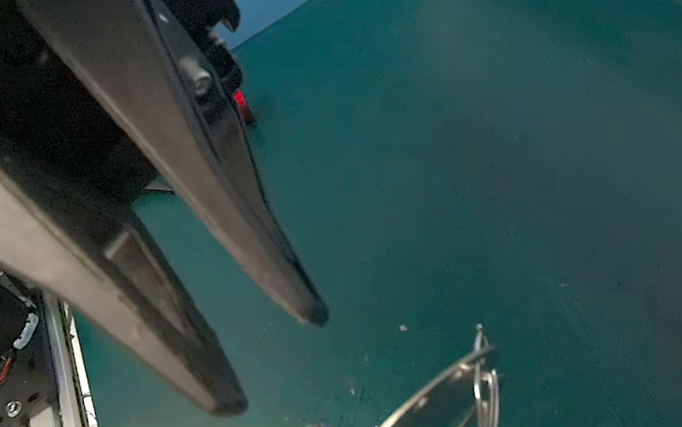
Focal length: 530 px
The surface at (88,8) is how far from the camera (cm)? A rough figure will do. Reply in plain English.
The depth is 10 centimeters.
Please tell me the depth of the surface at (412,82) as seen from the camera. [cm] A rough figure will do. Reply in plain English.
Around 62 centimeters.
Can you tell me whether the surface at (409,152) or the surface at (8,75) is closer to the camera? Reply in plain English.
That's the surface at (8,75).
